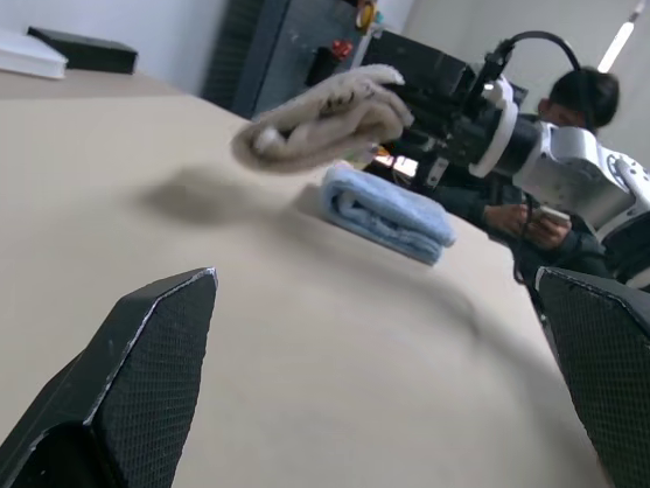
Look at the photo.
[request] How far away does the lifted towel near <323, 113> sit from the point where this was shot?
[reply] approximately 35.9 centimetres
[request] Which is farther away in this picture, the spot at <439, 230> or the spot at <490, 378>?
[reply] the spot at <439, 230>
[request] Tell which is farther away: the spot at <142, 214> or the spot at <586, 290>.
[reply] the spot at <142, 214>
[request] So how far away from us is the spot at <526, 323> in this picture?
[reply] approximately 45.6 centimetres
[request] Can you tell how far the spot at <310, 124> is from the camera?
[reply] approximately 35.5 centimetres
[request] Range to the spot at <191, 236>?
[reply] approximately 35.1 centimetres
